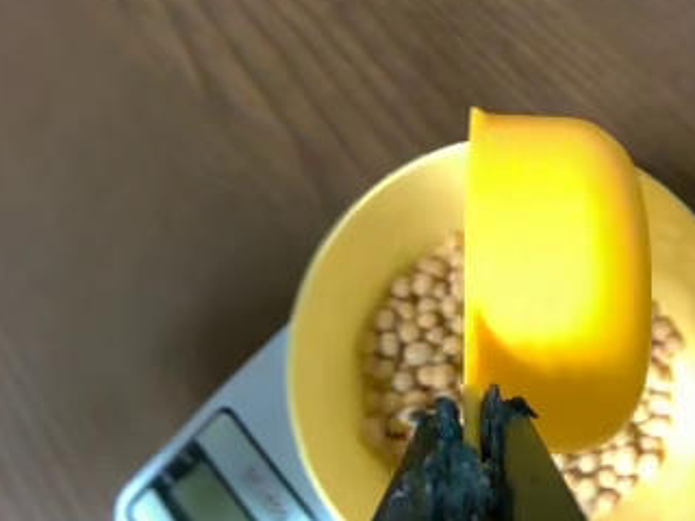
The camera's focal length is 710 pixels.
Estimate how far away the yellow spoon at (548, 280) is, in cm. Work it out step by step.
Physical span ~ 2.8 cm
Opposite edges: (465, 280), (648, 280)
Span in the image = 648 - 465 = 183 px
Distance = focal length * physical span / span in the image = 710 * 2.8 / 183 = 10.9 cm
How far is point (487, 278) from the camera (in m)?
0.10
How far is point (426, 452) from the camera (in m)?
0.08
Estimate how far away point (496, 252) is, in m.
0.10
